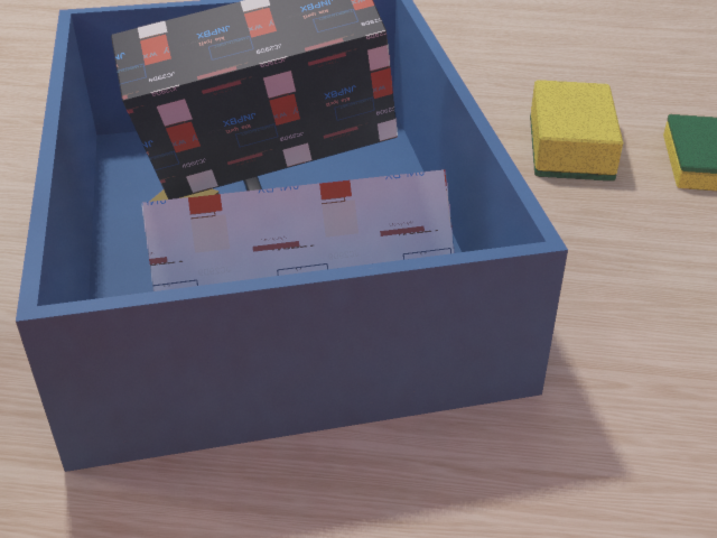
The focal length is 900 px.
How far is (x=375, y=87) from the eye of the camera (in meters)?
0.600

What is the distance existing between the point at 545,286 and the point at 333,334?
5.01 inches

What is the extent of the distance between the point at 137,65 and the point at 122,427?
8.80 inches

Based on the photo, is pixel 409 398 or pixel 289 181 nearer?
pixel 409 398

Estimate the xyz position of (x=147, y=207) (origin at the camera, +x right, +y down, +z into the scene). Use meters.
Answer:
(-0.136, -0.039, 0.585)

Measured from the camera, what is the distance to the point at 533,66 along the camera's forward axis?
0.956 metres

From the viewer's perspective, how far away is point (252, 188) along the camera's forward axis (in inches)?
29.73

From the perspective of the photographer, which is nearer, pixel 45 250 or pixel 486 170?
pixel 45 250

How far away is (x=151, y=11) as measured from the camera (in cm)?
77.5

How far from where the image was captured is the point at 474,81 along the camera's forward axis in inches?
36.58

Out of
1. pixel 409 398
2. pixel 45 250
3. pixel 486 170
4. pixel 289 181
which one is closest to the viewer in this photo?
pixel 45 250

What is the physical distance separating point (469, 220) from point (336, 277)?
202 millimetres

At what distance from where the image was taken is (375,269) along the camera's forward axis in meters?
0.495

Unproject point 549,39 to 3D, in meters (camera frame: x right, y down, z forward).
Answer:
(0.216, -0.259, 1.009)

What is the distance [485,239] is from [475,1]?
1.825 feet

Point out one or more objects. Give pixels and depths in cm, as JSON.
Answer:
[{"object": "sponge", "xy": [575, 131], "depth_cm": 77.0}, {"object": "box", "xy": [297, 229], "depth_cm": 60.1}]

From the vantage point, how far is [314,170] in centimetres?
79.0

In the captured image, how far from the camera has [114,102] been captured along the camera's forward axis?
32.29 inches
